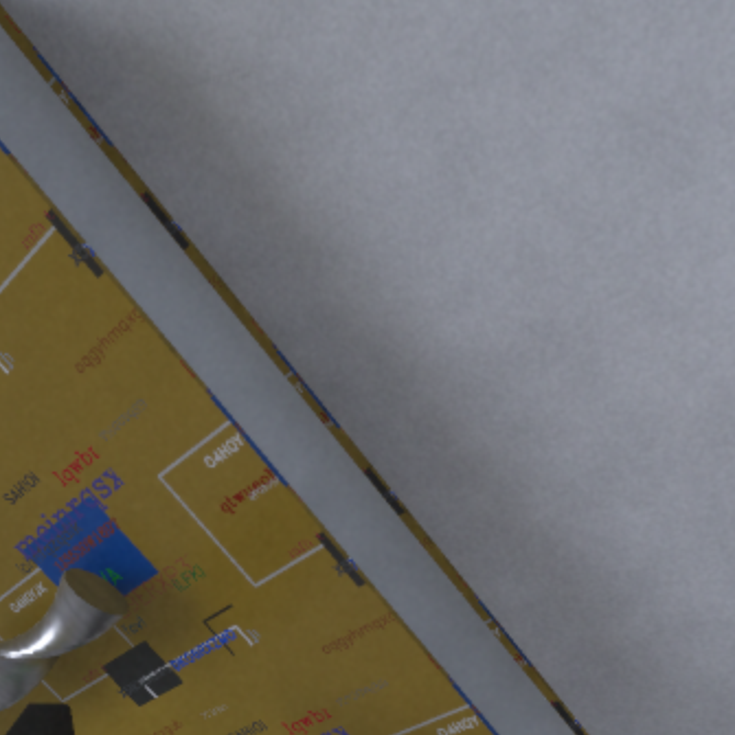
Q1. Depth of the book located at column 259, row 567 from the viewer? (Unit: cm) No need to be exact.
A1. The camera is 10 cm from the book located at column 259, row 567.

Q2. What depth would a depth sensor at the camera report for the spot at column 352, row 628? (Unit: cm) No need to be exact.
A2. The depth is 10 cm.

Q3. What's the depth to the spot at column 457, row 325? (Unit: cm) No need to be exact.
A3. The depth is 10 cm.

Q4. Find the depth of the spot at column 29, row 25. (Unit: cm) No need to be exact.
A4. Close to 10 cm.

